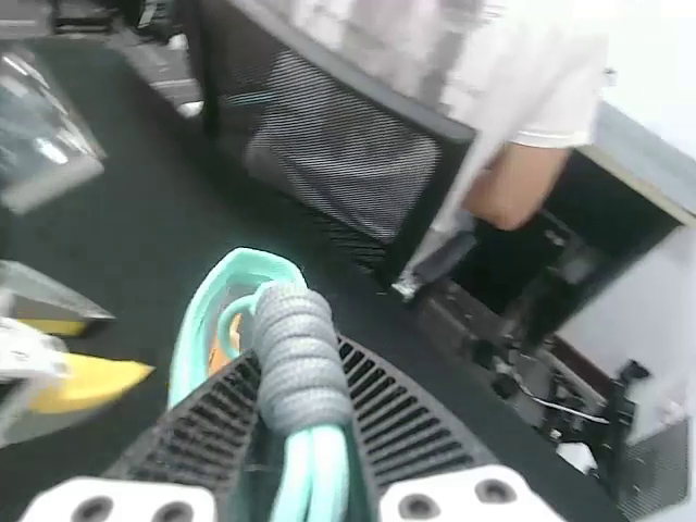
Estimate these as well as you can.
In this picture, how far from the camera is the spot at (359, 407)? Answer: around 96 millimetres
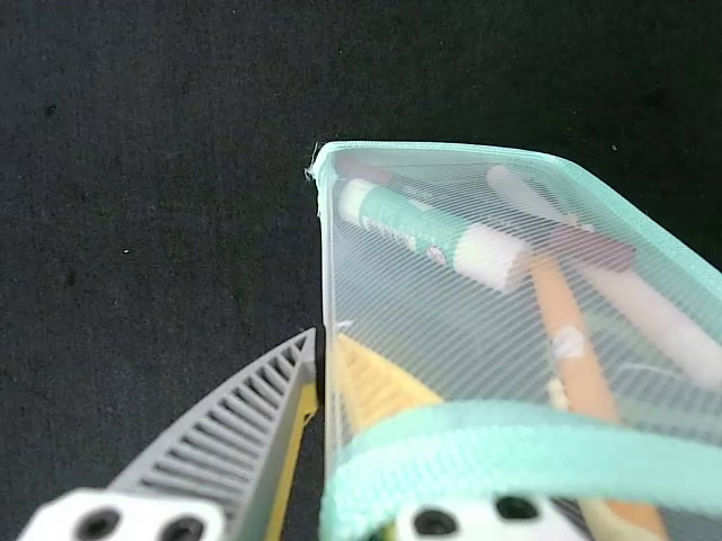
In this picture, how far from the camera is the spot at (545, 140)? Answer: around 220 millimetres
